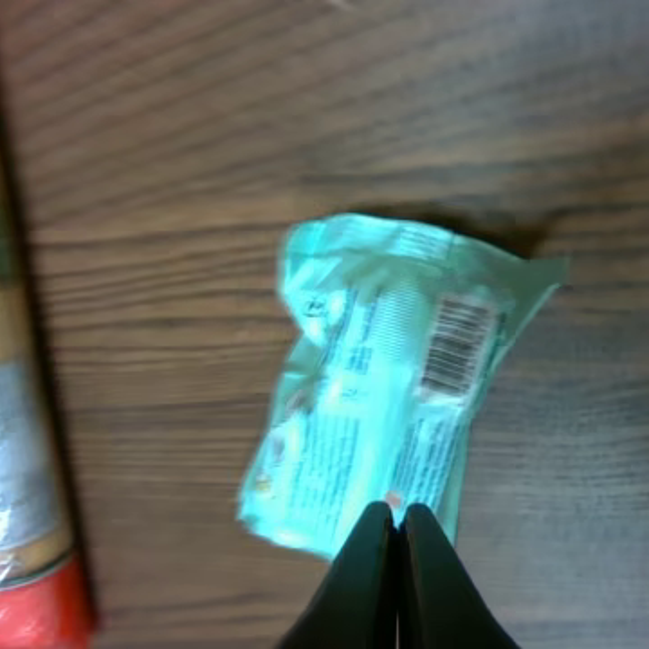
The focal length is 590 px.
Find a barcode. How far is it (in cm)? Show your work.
Location: (466, 318)
Opposite edges: (446, 395), (470, 301)
Apparent span = sqrt((470 - 446)**2 + (395 - 301)**2) = 97 px
True span ~ 2.4 cm
Depth = focal length * true span / apparent span = 590 * 2.4 / 97 = 14.6 cm
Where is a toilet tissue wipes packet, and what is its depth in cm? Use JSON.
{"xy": [413, 303], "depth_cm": 14.3}
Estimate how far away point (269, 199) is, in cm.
18.5
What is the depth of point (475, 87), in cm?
15.8
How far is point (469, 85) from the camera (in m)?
0.16
